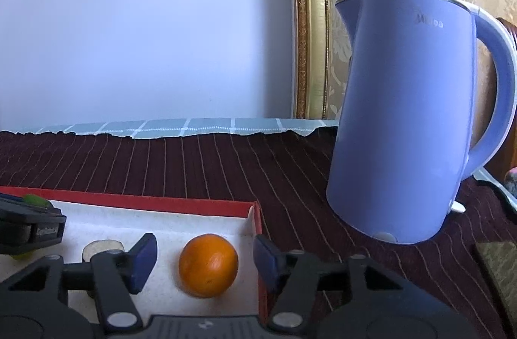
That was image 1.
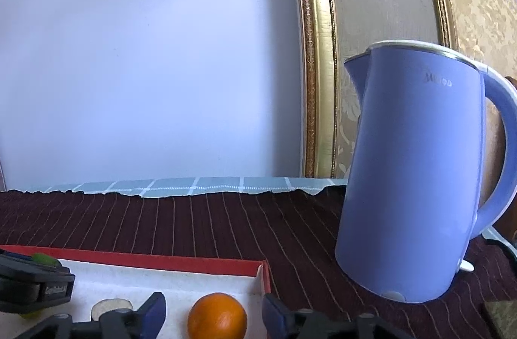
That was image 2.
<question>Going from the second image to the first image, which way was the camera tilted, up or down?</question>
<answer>Down.</answer>
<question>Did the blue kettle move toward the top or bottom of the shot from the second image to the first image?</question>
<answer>Top.</answer>
